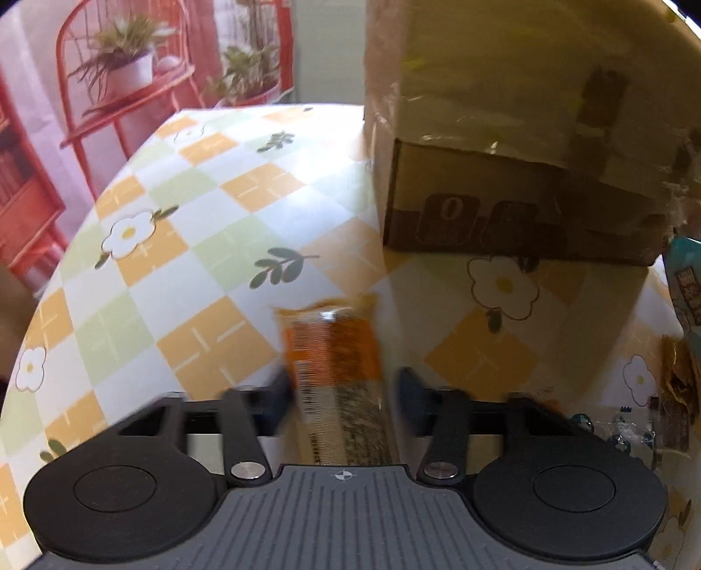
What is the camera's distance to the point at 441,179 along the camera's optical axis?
150 mm

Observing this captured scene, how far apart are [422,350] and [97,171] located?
2.593 feet

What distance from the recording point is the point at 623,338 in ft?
0.532

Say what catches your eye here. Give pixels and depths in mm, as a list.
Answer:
- orange snack packet (335,345): 131 mm
- checked flower cloth (174,246): 199 mm

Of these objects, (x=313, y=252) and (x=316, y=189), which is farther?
(x=316, y=189)

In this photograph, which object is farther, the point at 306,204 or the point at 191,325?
the point at 306,204

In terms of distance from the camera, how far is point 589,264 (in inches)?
7.88

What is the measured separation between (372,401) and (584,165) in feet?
0.515

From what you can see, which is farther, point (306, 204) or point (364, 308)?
point (306, 204)

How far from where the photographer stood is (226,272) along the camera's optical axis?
0.616 feet

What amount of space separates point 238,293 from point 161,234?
0.088 meters

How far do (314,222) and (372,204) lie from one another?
0.145ft

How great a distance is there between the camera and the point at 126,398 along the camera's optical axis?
0.136 meters

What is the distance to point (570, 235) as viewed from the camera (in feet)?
0.577

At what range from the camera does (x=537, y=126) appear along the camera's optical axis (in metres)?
0.116

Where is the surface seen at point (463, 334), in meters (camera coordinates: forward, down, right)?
(0.166, 0.022, 0.063)

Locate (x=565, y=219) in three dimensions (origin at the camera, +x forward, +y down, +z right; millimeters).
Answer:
(164, -44, 134)

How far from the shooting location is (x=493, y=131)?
0.123 m
